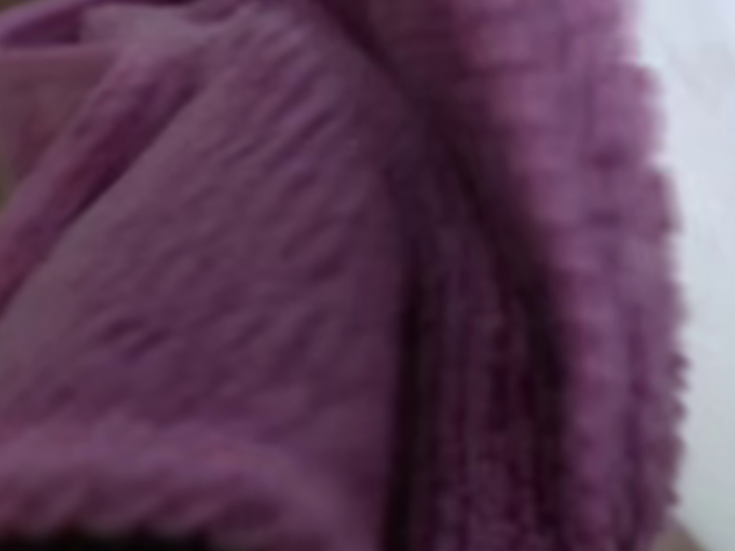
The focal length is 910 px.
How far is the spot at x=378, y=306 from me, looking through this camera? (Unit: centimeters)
approx. 7.0 centimeters
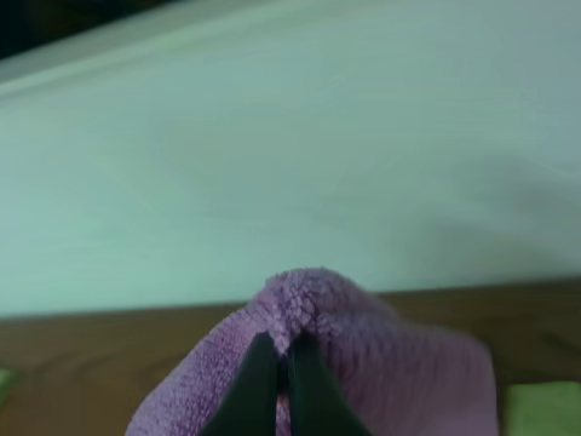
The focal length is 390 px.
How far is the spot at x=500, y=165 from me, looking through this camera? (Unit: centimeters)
approx. 38.8 centimeters
